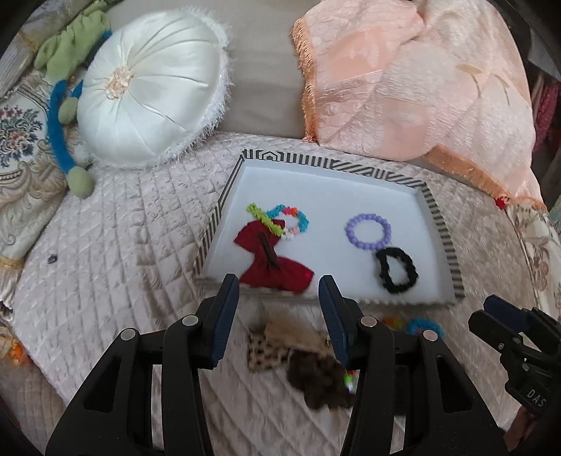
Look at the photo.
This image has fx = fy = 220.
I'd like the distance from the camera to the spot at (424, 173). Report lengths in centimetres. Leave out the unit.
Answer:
41.3
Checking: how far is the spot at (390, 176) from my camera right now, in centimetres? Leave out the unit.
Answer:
33.1
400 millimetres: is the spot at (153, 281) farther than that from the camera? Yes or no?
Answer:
No
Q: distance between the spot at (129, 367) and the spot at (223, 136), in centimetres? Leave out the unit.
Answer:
49.0
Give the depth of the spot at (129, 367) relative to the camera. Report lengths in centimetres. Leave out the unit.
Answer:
4.7
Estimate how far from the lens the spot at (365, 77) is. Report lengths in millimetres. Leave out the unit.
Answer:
310
